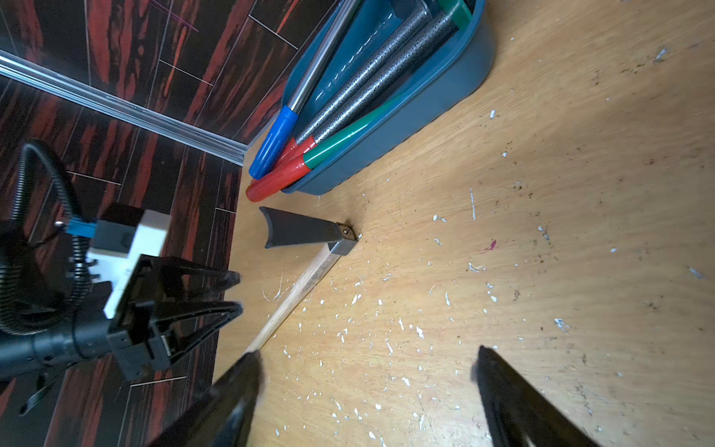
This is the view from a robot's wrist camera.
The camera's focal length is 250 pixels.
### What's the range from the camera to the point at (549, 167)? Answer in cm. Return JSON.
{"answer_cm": 20.7}

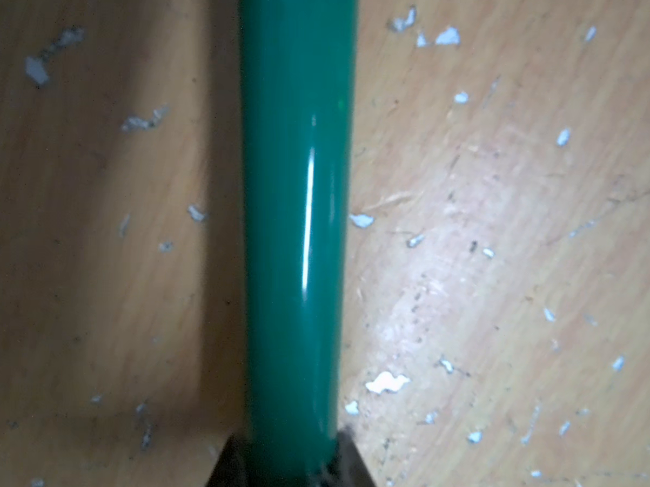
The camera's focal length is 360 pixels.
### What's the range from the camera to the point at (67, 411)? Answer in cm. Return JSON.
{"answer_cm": 9.2}

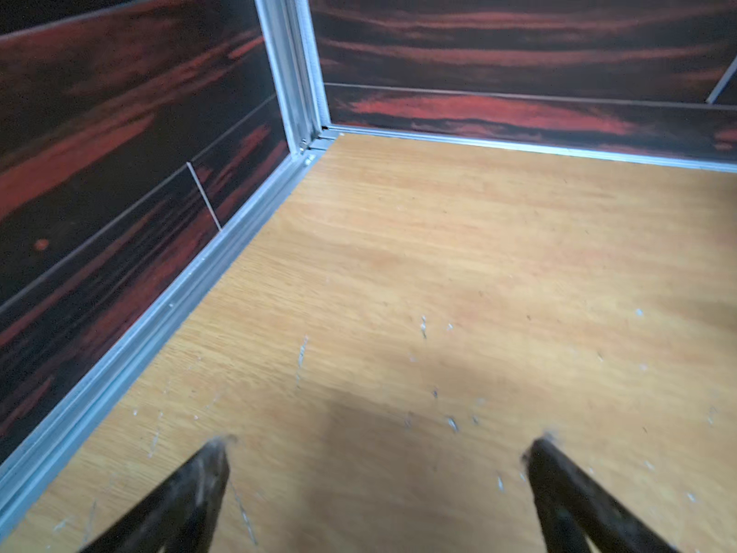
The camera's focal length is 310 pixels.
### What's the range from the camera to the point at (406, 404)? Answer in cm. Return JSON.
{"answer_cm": 18.6}

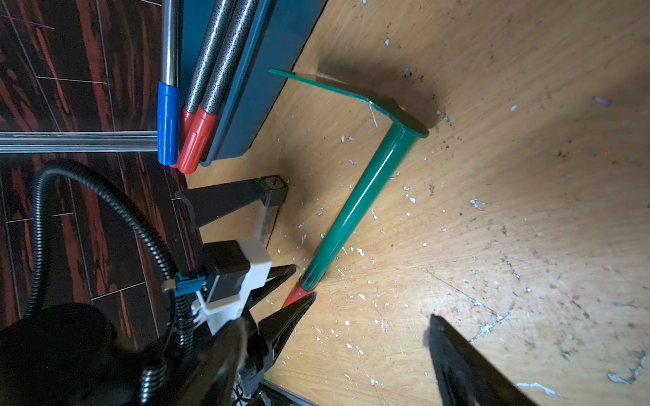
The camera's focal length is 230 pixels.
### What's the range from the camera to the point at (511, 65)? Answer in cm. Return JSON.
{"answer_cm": 13.4}

